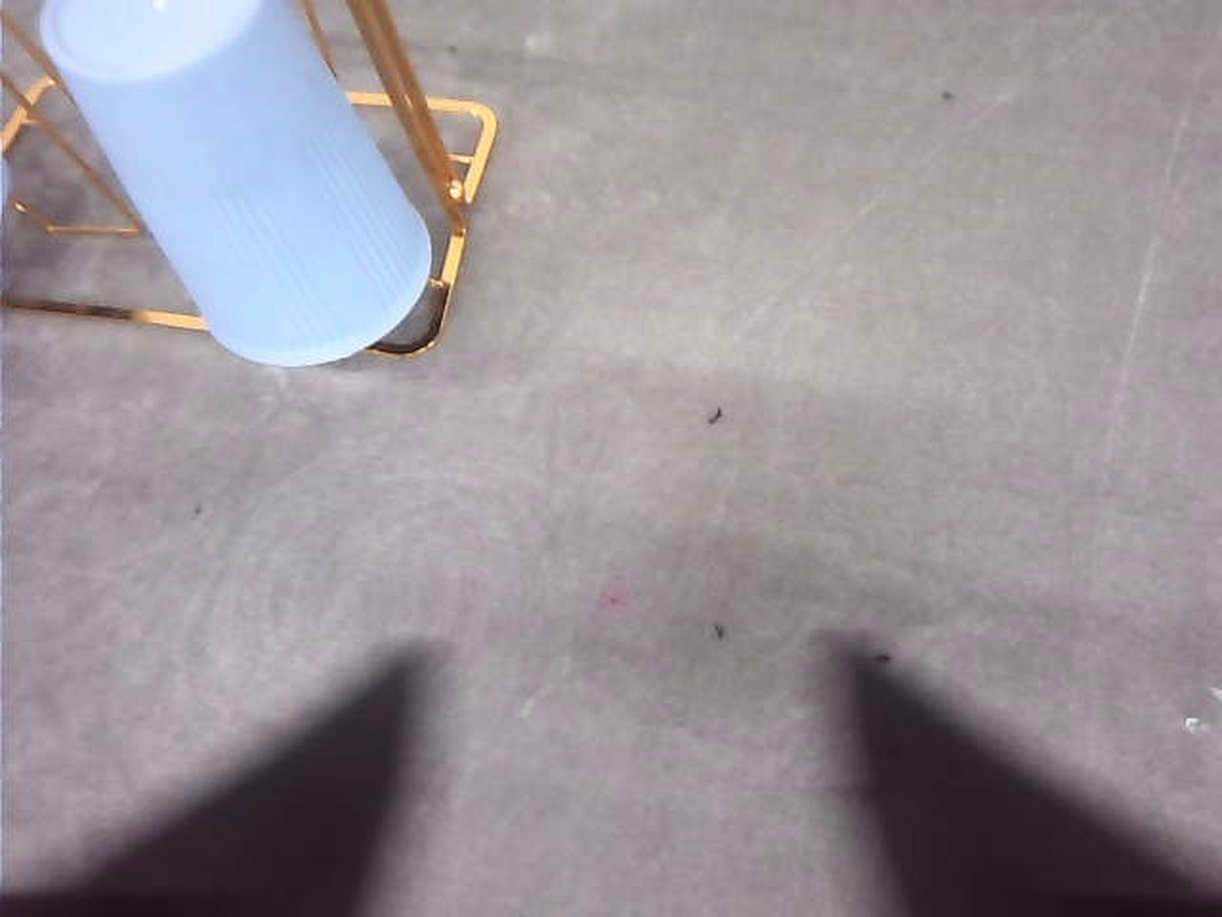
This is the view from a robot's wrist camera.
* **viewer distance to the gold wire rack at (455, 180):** 0.35 m
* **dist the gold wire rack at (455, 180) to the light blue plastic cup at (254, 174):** 0.13 m
